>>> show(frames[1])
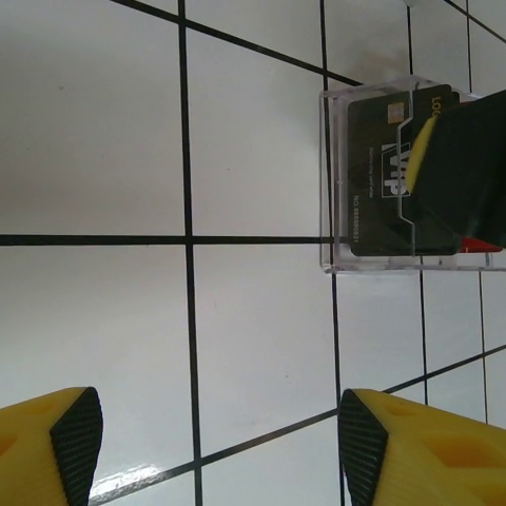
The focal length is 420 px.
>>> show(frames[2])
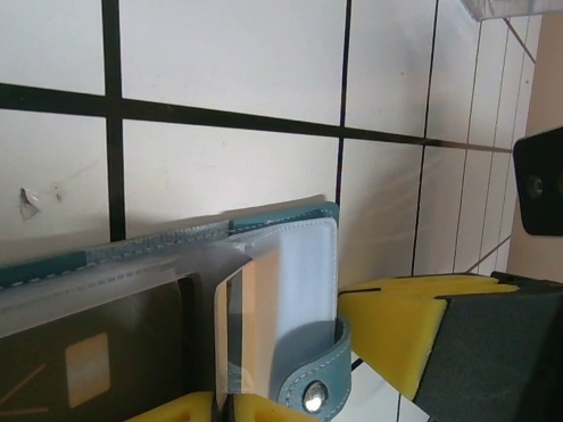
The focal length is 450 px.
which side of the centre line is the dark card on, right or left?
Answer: Left
